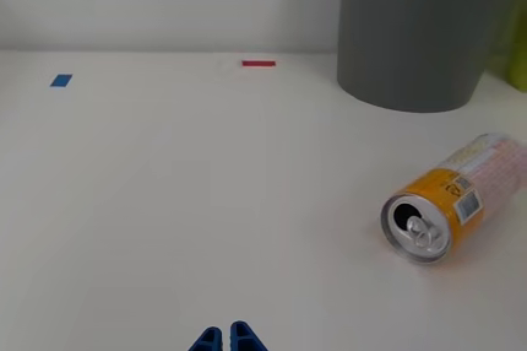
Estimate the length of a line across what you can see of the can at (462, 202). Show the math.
Actual span ≈ 4.9 cm
Edges: (438, 166), (479, 226)
Span in pixels = sqrt((479 - 438)^2 + (226 - 166)^2) = 73 px
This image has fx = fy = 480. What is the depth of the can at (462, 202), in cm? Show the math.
Distance = focal length * actual span / span in pixels = 480 * 4.9 / 73 = 32.2 cm
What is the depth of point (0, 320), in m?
0.289
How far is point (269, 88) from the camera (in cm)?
56.4
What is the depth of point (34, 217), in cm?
36.9
